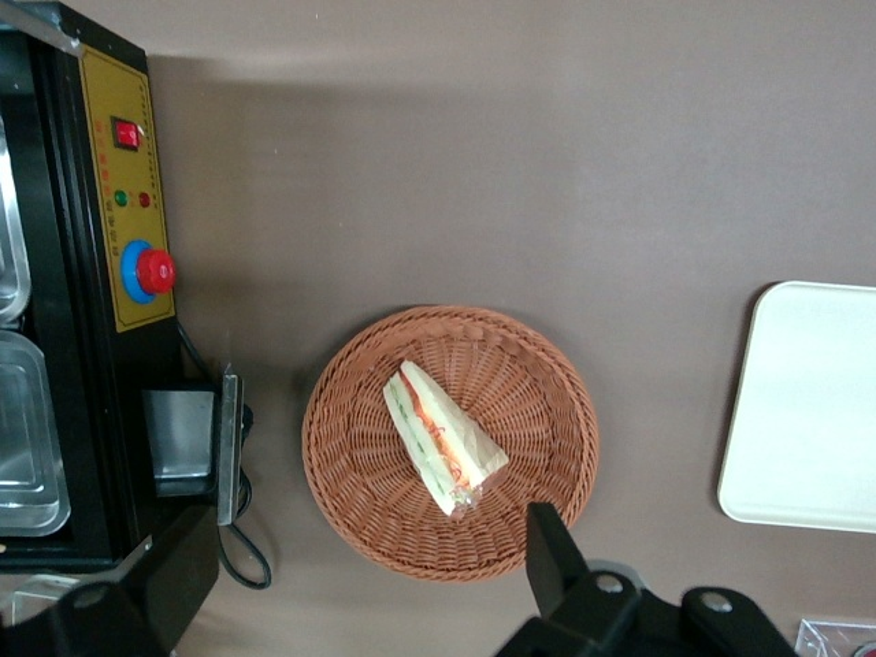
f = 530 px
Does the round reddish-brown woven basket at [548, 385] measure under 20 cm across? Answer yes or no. No.
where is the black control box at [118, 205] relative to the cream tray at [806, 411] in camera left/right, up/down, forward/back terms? Left by 66.5 cm, up by 19.2 cm, back by 10.7 cm.
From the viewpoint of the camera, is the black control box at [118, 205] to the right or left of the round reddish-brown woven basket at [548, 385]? Left.
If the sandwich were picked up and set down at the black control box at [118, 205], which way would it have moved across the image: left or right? Left.
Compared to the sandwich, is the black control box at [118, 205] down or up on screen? Up.
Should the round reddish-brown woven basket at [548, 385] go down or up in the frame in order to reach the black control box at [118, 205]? Up.
